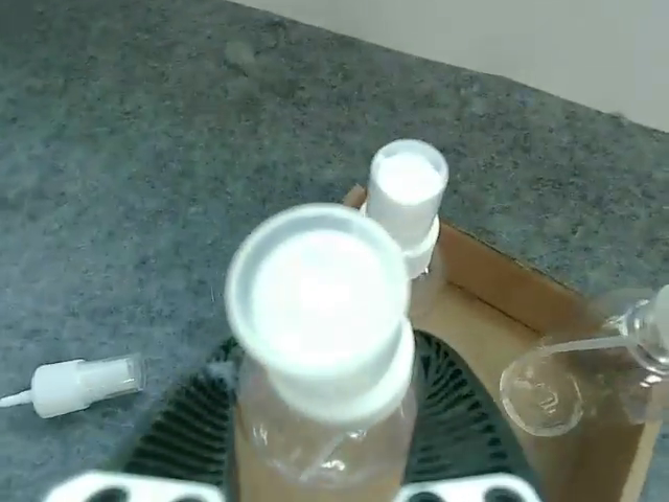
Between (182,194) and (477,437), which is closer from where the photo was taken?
(477,437)

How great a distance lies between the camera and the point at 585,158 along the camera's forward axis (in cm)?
28.3

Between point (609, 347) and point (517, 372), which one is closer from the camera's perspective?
point (609, 347)

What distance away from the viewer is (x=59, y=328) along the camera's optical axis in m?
0.232

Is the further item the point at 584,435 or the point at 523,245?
the point at 523,245

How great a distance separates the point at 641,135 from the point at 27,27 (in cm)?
41.6

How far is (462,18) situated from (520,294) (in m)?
0.174

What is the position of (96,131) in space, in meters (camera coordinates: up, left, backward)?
(0.073, 0.152, -0.288)

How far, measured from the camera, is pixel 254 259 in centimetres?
6.6

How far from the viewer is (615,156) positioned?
0.284 meters

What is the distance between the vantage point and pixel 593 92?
0.955 feet

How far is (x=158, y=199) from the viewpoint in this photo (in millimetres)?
267

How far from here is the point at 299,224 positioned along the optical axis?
0.066 meters

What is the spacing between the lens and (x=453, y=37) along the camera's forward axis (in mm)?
298

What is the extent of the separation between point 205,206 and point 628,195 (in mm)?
242

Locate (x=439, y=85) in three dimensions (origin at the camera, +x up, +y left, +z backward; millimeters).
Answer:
(108, -61, -308)

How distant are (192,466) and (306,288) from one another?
0.039 metres
